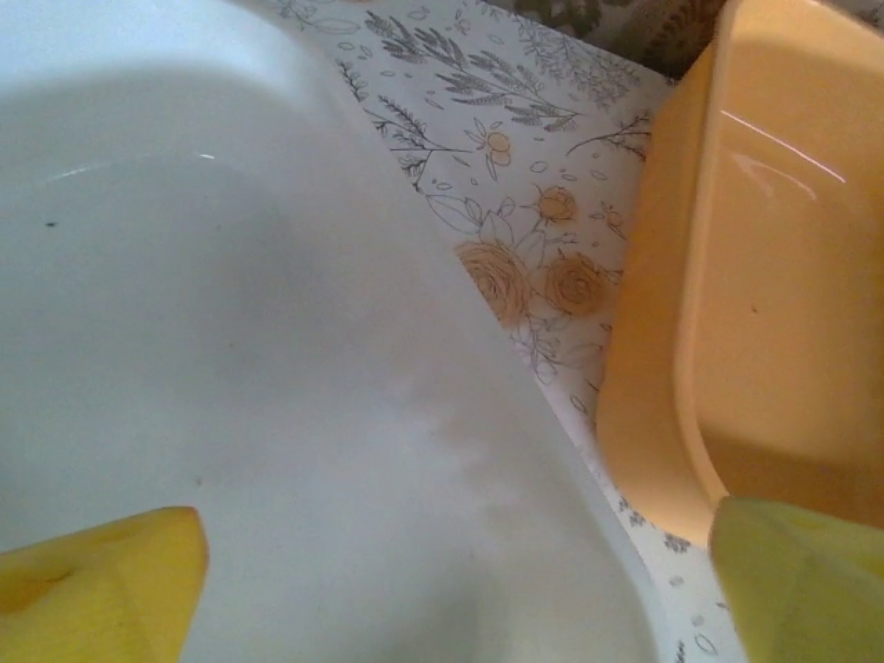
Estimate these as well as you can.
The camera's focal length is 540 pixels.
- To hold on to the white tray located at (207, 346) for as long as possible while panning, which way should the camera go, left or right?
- left
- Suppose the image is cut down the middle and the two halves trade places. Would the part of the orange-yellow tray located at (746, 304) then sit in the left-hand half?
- yes
